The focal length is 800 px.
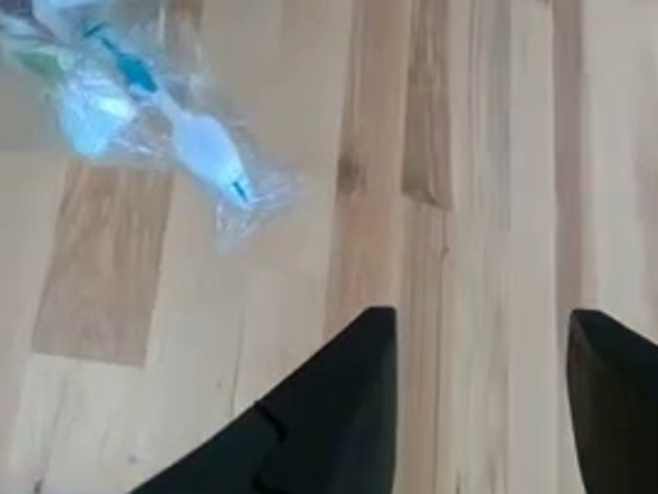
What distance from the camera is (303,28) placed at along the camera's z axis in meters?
0.430

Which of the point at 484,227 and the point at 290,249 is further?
the point at 484,227

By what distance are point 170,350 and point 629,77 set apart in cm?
44.1

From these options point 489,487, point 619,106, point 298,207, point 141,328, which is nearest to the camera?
point 141,328

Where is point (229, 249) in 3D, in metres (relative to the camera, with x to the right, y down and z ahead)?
(-0.045, 0.001, 0.379)

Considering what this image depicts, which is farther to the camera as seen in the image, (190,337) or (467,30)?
(467,30)

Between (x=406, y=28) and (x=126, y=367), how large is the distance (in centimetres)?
26.2

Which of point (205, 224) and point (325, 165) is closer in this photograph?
point (205, 224)

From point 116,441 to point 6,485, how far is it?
0.140 ft

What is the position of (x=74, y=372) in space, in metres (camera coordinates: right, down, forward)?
(-0.099, 0.049, 0.329)

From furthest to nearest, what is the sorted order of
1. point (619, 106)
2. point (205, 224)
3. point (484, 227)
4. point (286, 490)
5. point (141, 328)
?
point (619, 106) → point (484, 227) → point (205, 224) → point (141, 328) → point (286, 490)

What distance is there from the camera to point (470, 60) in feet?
1.655

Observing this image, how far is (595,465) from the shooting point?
3.56 inches

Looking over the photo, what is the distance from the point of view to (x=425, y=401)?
42.7 centimetres

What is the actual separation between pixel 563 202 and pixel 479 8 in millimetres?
143

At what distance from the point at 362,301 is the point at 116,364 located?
13.2 cm

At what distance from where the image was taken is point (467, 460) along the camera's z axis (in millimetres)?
436

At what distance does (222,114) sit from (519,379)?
233 millimetres

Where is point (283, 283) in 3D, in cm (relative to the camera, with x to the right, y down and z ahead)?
(-2.1, 1.7, 39.1)

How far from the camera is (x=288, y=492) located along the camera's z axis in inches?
2.39

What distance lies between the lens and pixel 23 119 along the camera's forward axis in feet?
1.101

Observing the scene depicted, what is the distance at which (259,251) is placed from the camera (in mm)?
387

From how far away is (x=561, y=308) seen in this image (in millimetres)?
507
